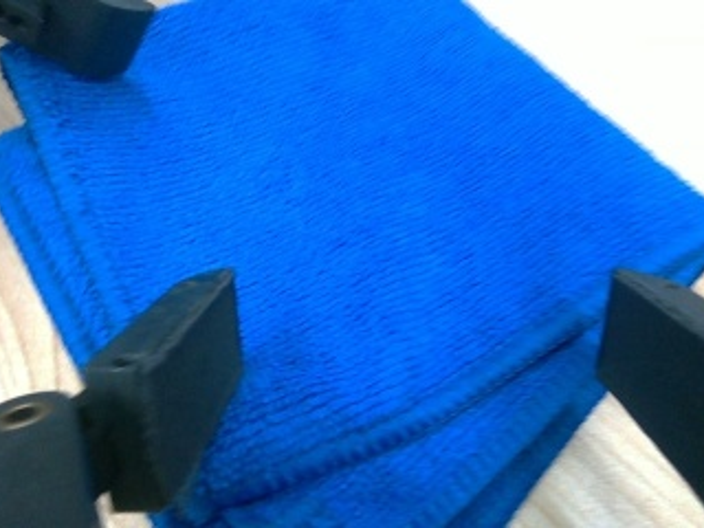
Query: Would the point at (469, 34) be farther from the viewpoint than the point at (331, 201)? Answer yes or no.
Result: Yes.
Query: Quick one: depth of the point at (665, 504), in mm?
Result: 105
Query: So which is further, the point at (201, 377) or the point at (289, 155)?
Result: point at (289, 155)
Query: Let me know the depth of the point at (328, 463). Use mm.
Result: 81
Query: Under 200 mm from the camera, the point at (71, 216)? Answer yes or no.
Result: Yes.
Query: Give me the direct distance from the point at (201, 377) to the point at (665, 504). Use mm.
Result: 106
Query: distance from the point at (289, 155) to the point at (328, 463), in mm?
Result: 82
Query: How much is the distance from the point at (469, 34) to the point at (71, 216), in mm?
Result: 124
